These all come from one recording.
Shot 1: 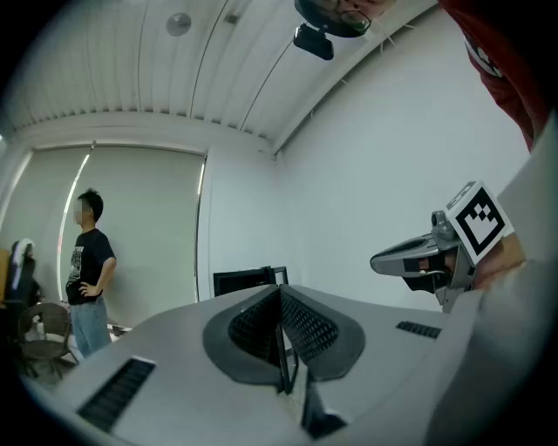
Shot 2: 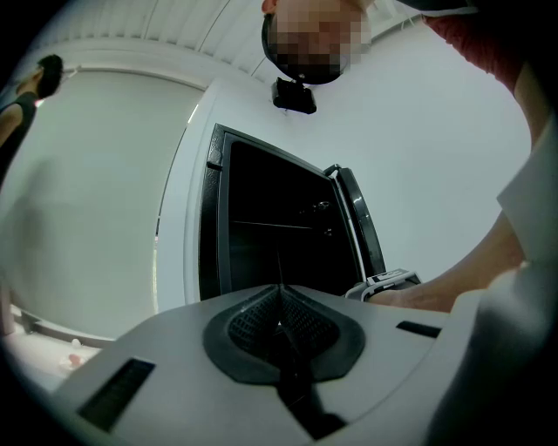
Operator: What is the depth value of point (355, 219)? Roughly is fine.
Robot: around 0.3 m
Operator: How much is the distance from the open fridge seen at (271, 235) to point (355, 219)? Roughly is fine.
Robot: around 0.3 m
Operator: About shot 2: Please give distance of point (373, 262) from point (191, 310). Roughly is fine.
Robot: around 0.4 m
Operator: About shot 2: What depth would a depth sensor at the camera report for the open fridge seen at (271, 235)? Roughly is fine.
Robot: around 0.5 m
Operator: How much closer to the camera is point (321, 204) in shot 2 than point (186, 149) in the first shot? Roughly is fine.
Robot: 1.1 m
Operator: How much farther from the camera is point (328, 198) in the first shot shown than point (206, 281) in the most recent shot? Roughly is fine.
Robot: 1.2 m
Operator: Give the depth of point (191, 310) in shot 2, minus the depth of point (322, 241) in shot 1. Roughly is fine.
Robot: -1.3 m
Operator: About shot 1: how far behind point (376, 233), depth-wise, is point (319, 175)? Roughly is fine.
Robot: around 0.6 m
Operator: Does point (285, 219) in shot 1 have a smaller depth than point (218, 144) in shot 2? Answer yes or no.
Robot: no
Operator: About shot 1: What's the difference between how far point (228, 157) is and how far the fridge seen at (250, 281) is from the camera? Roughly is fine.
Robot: around 0.8 m
